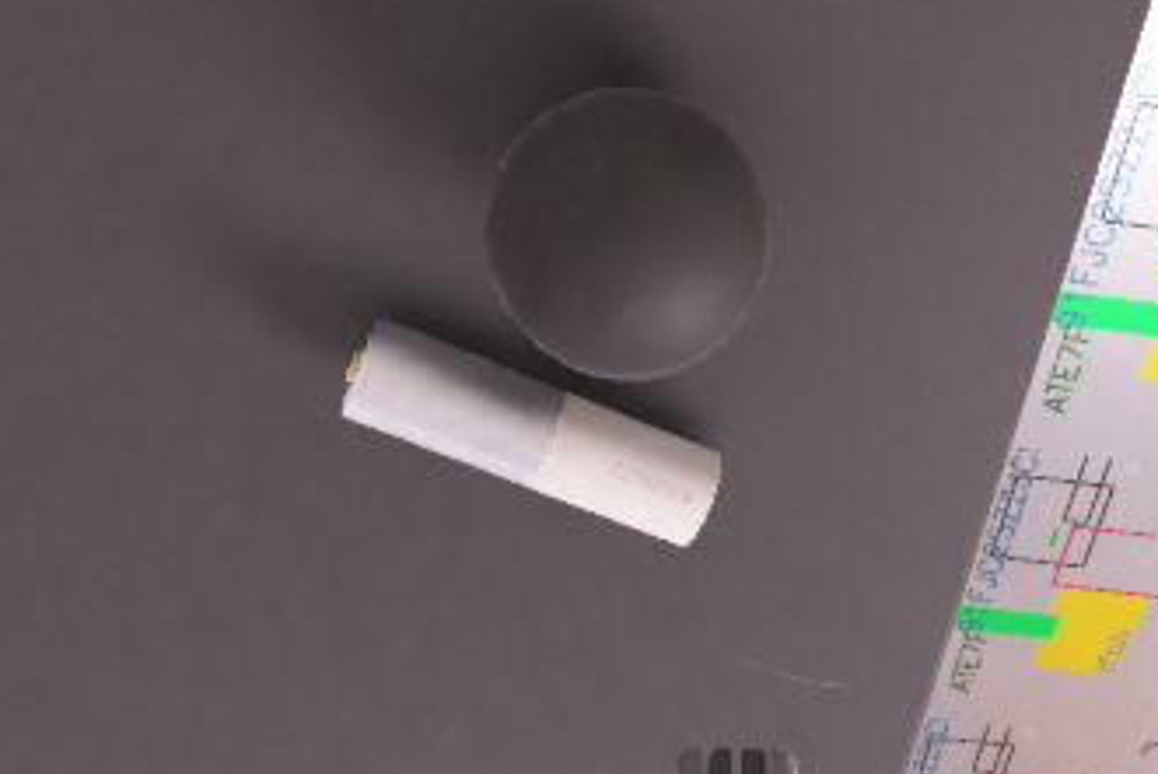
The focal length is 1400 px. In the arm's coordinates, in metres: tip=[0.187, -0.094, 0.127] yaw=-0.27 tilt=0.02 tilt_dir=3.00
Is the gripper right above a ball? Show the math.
Ball: at (627, 232)
Going straight down, the gripper lands at: (747, 244)
Offset right in the image ≈ -0.015 m
Offset up in the image ≈ 0.022 m
Image right, in the arm's axes = (cos(yaw), sin(yaw)) = (cos(-0.27), sin(-0.27)) = (0.964, -0.267)
Image up, in the arm's axes = (-sin(yaw), cos(yaw)) = (0.267, 0.964)
Move = offset right · image right + offset up · image up = -0.015 · (0.964, -0.267) + 0.022 · (0.267, 0.964) = (-0.009, 0.025) m
Target = tip + move = (0.187, -0.094) + (-0.009, 0.025) = (0.178, -0.069) m
Length of the move = √((-0.009)² + 0.025²) = 0.027 m
Lined up (within 0.02 m)? 0.027 ≥ 0.02, so no
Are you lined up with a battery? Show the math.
Battery: at (530, 432)
Going straight down, the gripper lands at: (747, 244)
Offset right in the image ≈ -0.036 m
Offset up in the image ≈ -0.028 m
Image right, in the arm's axes = (cos(yaw), sin(yaw)) = (cos(-0.27), sin(-0.27)) = (0.964, -0.267)
Image up, in the arm's axes = (-sin(yaw), cos(yaw)) = (0.267, 0.964)
Move = offset right · image right + offset up · image up = -0.036 · (0.964, -0.267) + (-0.028) · (0.267, 0.964) = (-0.042, -0.017) m
Target = tip + move = (0.187, -0.094) + (-0.042, -0.017) = (0.145, -0.111) m
Length of the move = √((-0.042)² + (-0.017)²) = 0.045 m
Lined up (within 0.02 m)? 0.045 ≥ 0.02, so no
